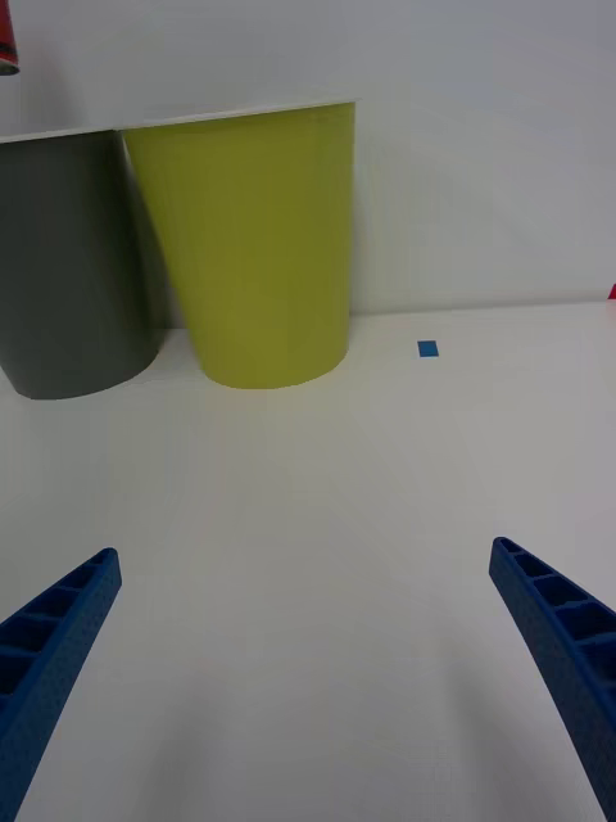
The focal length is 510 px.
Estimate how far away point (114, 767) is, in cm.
22.5
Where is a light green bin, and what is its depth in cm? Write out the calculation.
Pixel: (250, 244)
Edges: (238, 117), (271, 388)
Apparent size = sqrt((271 - 238)^2 + (388 - 117)^2) = 273 px
Physical size: about 23.0 cm
Depth = focal length * physical size / apparent size = 510 * 23.0 / 273 = 43.0 cm
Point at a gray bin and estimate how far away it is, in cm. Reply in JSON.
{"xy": [63, 258], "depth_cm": 45.6}
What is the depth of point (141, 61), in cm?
51.1
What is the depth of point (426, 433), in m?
0.394
